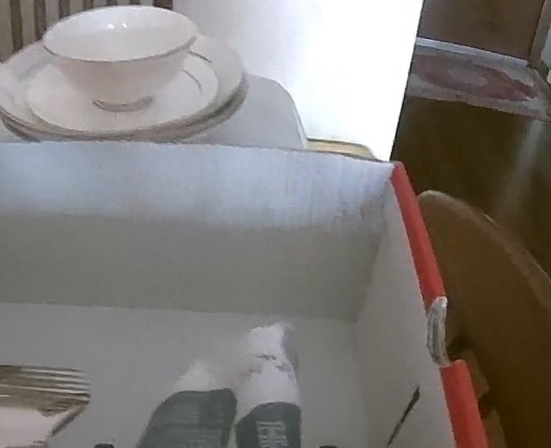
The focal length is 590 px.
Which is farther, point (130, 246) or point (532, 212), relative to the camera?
point (532, 212)

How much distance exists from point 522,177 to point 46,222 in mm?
1991

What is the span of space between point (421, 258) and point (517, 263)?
6.00 inches

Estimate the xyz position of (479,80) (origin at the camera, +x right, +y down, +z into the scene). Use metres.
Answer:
(0.935, -0.678, 2.580)

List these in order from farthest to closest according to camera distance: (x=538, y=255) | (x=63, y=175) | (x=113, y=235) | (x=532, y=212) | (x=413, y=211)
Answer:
(x=532, y=212), (x=538, y=255), (x=113, y=235), (x=63, y=175), (x=413, y=211)

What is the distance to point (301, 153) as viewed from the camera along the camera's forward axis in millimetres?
268

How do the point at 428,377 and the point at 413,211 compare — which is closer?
the point at 428,377

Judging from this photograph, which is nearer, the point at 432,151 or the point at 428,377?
the point at 428,377

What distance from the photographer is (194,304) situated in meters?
0.324

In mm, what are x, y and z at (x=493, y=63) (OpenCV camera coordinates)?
(1082, -821, 2765)

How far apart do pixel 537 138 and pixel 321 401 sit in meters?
2.262

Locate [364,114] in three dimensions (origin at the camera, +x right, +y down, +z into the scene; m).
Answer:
(0.203, -0.252, 1.341)

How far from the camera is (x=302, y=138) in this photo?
0.500m

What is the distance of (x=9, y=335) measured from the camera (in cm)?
30.0

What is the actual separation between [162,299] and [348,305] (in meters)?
0.102

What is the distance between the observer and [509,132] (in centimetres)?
225.5

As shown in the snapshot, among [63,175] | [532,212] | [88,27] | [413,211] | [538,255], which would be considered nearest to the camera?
[413,211]

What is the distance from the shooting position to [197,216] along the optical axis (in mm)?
288

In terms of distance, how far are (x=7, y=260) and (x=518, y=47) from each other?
3.050m

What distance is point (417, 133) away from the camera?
2127 millimetres

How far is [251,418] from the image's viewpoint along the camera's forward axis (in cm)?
20.0

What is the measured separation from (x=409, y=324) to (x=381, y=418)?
5.6cm

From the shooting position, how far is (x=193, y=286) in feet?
1.037
